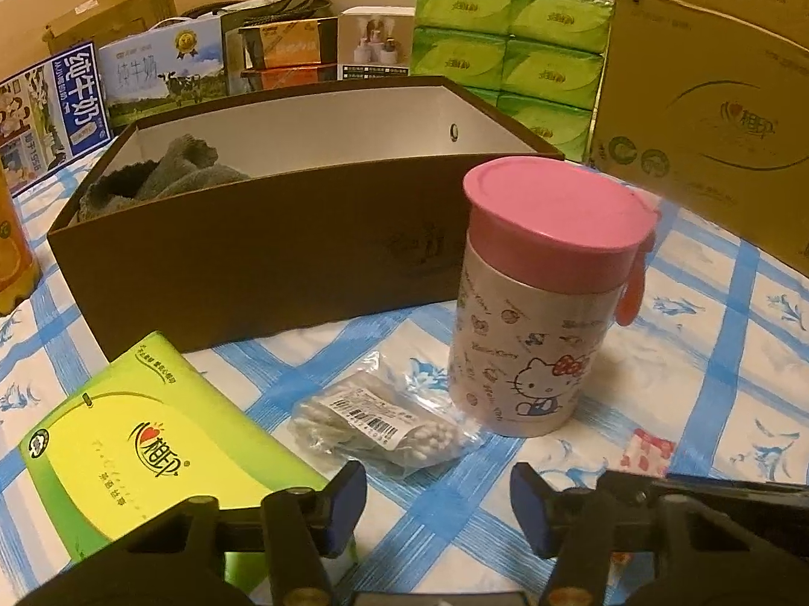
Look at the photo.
Someone faces the lens and wants the green tissue pack. Starting from the pink-lidded cartoon cup, which way should they reach, their left or right? -> Right
Rotating the image by a full turn, which half holds the green tissue pack, right or left? -> Left
Which of the green tissue pack or the packet seen at (648, 450) would a ball rolled straight from the camera at constant speed hit first, if aimed at each in turn? -> The green tissue pack
